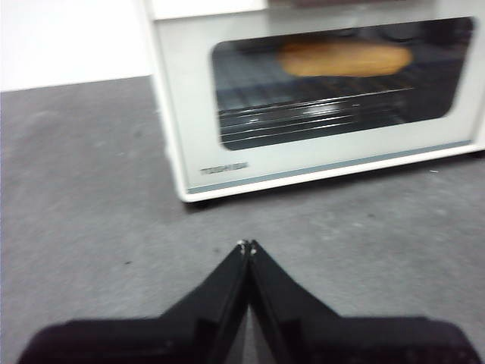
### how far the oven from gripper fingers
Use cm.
Right now, the oven is 17.8 centimetres from the gripper tips.

